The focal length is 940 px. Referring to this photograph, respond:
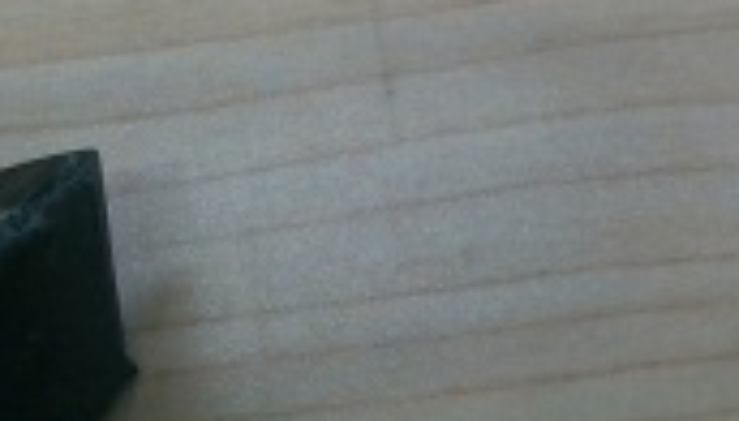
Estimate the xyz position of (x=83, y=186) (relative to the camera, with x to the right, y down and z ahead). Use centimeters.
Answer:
(-2.4, -0.2, 8.5)

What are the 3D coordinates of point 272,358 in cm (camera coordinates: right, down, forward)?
(-1.0, 1.5, 10.0)

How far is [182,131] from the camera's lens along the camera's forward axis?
11.1 centimetres

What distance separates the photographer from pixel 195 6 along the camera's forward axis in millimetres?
117

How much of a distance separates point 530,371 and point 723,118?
0.123 feet

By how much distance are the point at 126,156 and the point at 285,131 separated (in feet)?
0.060

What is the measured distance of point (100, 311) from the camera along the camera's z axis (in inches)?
3.40

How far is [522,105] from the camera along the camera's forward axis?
0.107 meters

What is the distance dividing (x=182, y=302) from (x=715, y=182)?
0.060m

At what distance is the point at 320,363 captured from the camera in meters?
0.099

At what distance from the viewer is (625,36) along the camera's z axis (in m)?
0.109

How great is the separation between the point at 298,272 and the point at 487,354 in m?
0.022

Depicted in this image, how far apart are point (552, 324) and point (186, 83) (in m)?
0.051

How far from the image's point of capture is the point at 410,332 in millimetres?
99

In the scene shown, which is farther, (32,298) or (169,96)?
(169,96)

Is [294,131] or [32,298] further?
[294,131]

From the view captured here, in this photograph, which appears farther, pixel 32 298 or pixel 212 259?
pixel 212 259

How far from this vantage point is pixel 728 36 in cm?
10.8

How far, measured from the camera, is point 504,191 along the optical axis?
0.104 metres

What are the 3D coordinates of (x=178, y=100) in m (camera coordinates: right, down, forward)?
(-0.022, -0.013, 0.113)
